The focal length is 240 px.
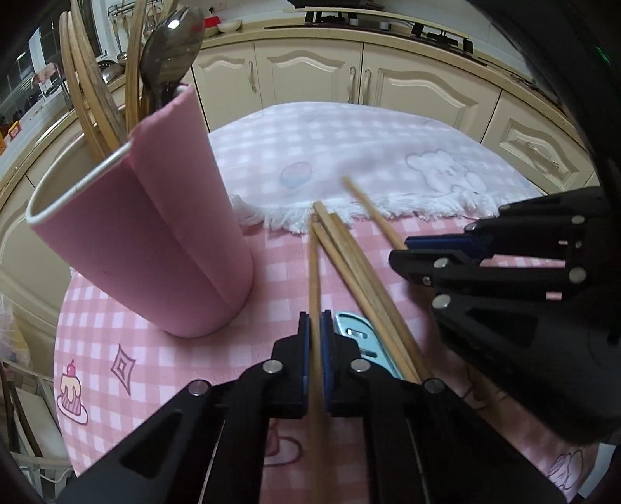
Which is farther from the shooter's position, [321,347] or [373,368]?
[321,347]

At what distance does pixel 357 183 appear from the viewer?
0.179 metres

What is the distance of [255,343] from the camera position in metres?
0.122

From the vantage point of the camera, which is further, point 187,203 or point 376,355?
point 376,355

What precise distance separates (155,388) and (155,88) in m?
0.156

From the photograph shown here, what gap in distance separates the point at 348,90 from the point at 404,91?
0.180 m

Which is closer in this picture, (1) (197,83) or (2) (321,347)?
(2) (321,347)

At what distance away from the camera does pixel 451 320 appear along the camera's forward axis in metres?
0.066

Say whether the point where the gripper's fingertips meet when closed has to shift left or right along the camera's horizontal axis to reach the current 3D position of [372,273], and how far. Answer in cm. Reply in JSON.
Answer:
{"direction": "right", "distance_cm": 3.5}

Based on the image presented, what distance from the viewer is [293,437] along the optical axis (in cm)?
9.5

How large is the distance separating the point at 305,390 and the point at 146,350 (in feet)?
0.370

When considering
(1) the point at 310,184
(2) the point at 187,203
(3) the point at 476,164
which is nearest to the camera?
(2) the point at 187,203

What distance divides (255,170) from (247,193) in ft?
0.094

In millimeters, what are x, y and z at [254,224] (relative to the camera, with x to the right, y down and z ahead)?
(-39, -23, 155)

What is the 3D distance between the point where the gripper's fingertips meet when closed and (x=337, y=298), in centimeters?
2.0

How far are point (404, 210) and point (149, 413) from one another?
0.217 meters

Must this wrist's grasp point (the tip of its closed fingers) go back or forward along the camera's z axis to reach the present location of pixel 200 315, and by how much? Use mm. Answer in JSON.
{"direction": "back", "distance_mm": 25}

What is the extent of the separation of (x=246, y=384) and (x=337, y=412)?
0.031m

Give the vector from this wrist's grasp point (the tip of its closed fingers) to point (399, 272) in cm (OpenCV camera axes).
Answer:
(5.1, -2.7, 0.4)

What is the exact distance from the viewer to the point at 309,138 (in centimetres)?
21.6

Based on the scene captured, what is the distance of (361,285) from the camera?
0.433 ft

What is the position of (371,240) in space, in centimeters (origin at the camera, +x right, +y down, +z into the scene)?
(3.9, -1.3, 15.5)

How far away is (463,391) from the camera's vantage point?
0.101 metres

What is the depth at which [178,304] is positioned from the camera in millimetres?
90

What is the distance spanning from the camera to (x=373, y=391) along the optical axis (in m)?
0.065

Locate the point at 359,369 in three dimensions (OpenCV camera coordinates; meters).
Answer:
(0.016, 0.038, 0.076)

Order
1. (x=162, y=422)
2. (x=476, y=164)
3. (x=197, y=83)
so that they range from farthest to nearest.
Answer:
(x=197, y=83) > (x=476, y=164) > (x=162, y=422)
